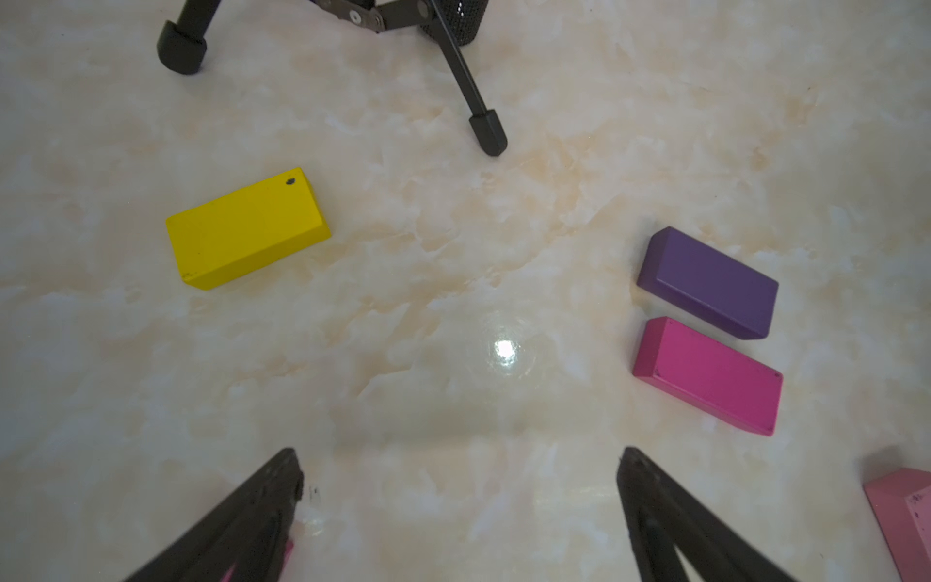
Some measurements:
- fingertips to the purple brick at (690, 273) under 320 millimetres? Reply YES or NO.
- YES
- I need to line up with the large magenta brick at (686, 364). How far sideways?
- 101 millimetres to the right
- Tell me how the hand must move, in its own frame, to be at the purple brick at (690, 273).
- 108 millimetres to the right, 23 millimetres up, 77 millimetres forward
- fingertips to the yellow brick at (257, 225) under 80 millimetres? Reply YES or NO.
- NO
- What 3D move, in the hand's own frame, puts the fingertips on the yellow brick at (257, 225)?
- 88 millimetres to the left, 45 millimetres up, 75 millimetres forward
